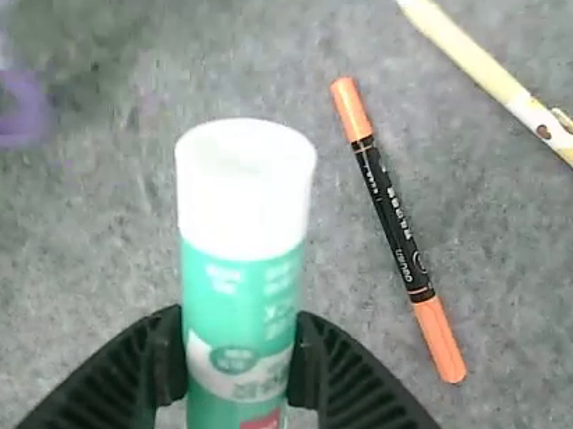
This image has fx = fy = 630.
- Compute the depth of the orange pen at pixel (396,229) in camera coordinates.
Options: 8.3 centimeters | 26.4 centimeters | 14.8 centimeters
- 26.4 centimeters
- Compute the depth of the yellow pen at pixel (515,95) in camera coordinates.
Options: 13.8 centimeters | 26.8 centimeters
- 26.8 centimeters
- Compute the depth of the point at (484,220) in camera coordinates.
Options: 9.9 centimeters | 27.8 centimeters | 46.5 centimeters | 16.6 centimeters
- 27.8 centimeters
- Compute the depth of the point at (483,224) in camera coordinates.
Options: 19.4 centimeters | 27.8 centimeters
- 27.8 centimeters
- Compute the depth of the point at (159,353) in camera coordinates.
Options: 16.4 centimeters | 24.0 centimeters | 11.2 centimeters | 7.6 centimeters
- 11.2 centimeters
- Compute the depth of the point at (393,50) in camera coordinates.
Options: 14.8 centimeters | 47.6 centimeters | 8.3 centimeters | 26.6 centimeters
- 26.6 centimeters
